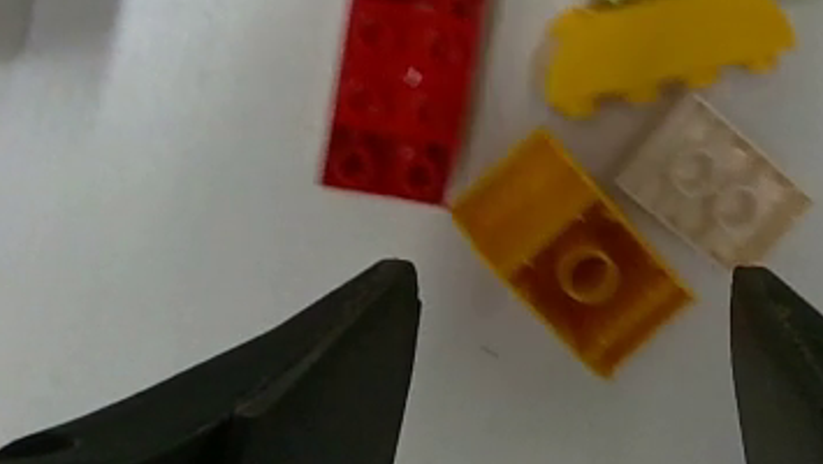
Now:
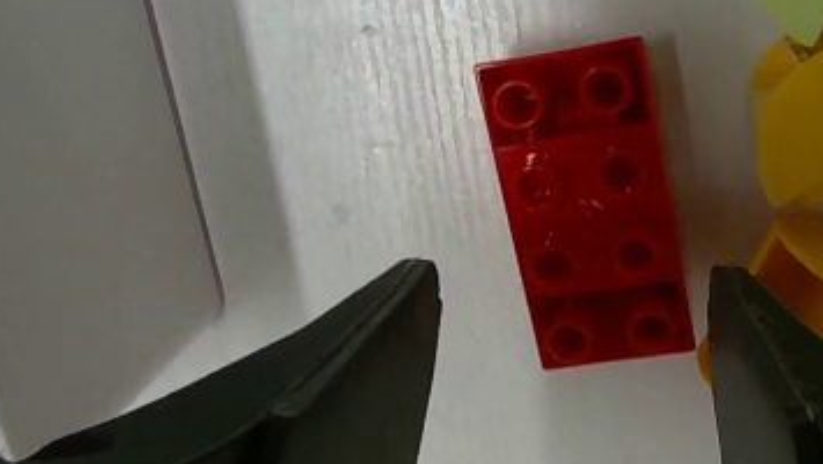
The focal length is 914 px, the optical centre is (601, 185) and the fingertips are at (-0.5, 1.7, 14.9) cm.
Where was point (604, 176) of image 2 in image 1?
[428, 47]
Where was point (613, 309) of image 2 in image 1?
[395, 153]
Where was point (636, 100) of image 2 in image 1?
[470, 2]
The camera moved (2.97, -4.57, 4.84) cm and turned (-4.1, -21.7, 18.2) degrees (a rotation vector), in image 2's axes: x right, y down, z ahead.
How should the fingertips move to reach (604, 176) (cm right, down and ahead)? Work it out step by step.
Same point in image 1: (428, 47)
Lens distortion: small
With the camera's turn undone = (428, 47) rotated by (4.1, 21.7, -18.2) degrees = (727, -13)
Parallax in y = -13 − 176 = -189 px
Pixels from centre = -13 − 185 = -198 px
Depth = (focal length × move down − pixels from centre × move ahead) / parallax = (914 × (-4.57) − (-198) × 4.84) / (-189) = (-4176.98 − (-958.32)) / (-189) = -3218.66 / (-189) = 17.0 cm
Right of the camera = (x − centre x) × depth / focal length = (604 − 601) × 17.0 / 914 = 0.1 cm
Down from the camera = (y − centre y) × depth / focal length = (176 − 185) × 17.0 / 914 = -0.2 cm
Offset = (right, down, depth) − fingertips = (0.1, -0.2, 17.0) − (-0.5, 1.7, 14.9) = (0.6, -1.9, 2.1) cm
Is that point where the fingertips would close? no
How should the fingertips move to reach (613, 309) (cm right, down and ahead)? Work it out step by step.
Same point in image 1: (395, 153)
Lens distortion: small
With the camera's turn undone = (395, 153) rotated by (4.1, 21.7, -18.2) degrees = (730, 99)
Parallax in y = 99 − 309 = -210 px
Pixels from centre = 99 − 185 = -86 px
Depth = (focal length × move down − pixels from centre × move ahead) / parallax = (914 × (-4.57) − (-86) × 4.84) / (-210) = (-4176.98 − (-416.24)) / (-210) = -3760.74 / (-210) = 17.9 cm
Right of the camera = (x − centre x) × depth / focal length = (613 − 601) × 17.9 / 914 = 0.2 cm
Down from the camera = (y − centre y) × depth / focal length = (309 − 185) × 17.9 / 914 = 2.4 cm
Offset = (right, down, depth) − fingertips = (0.2, 2.4, 17.9) − (-0.5, 1.7, 14.9) = (0.7, 0.7, 3.0) cm
Is that point where the fingertips would close? no
